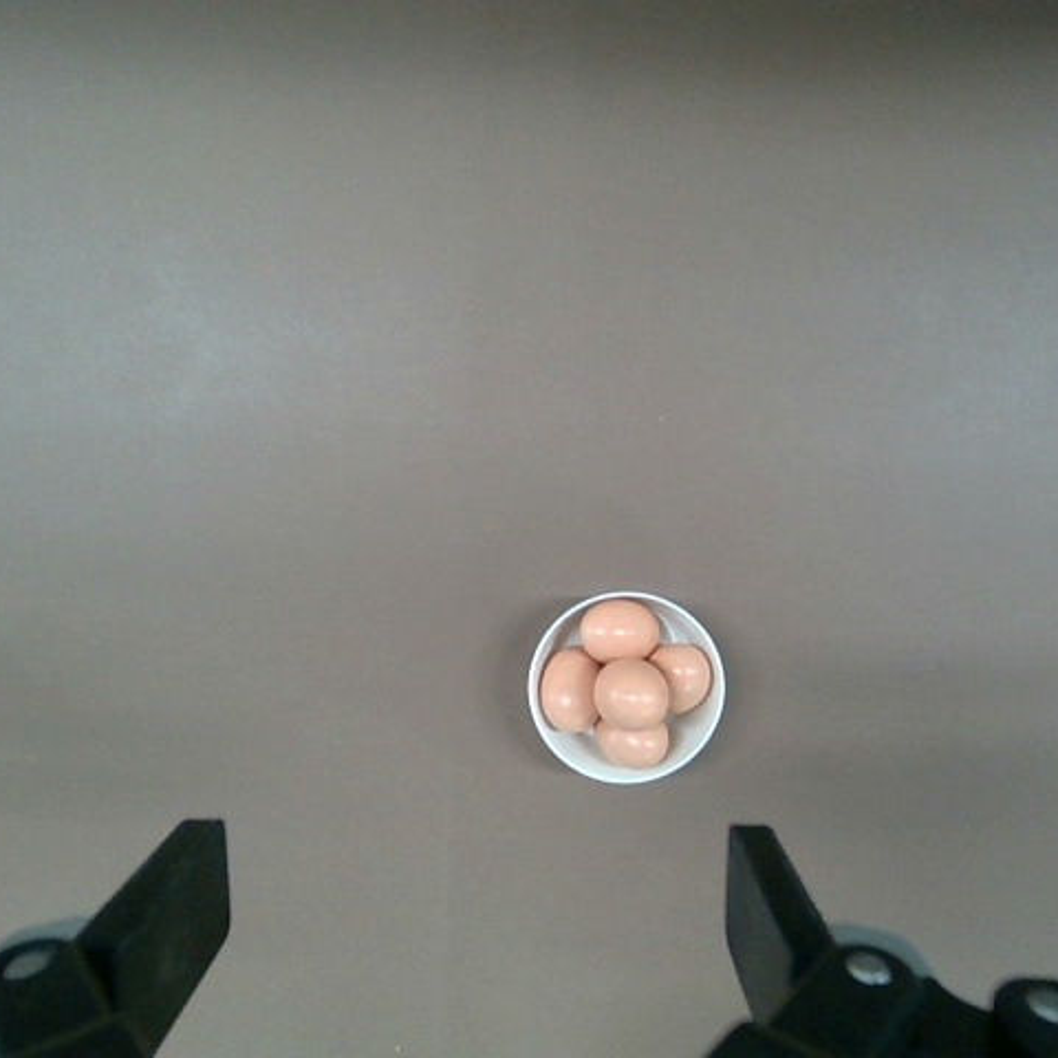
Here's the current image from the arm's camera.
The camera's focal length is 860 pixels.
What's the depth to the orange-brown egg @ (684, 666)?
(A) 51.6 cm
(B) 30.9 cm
(A)
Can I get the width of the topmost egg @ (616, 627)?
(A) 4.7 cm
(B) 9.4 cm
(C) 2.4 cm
(A)
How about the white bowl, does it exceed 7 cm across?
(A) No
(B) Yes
(B)
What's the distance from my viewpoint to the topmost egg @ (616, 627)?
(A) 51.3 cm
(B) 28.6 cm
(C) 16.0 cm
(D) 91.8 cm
(A)
